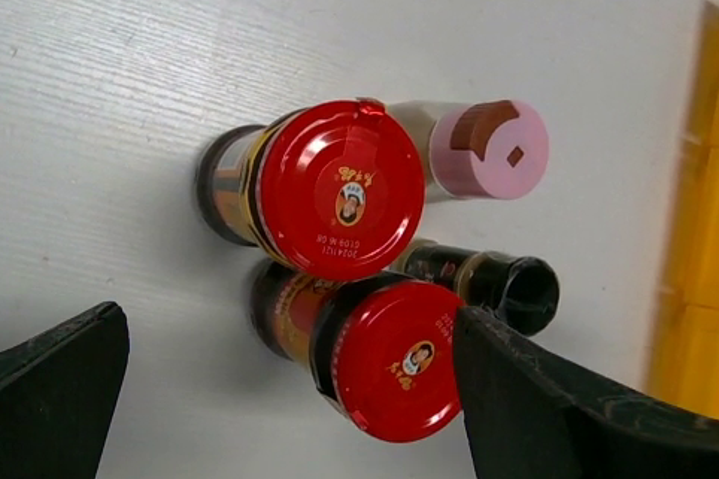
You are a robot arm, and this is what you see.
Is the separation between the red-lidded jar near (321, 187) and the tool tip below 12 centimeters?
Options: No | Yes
Yes
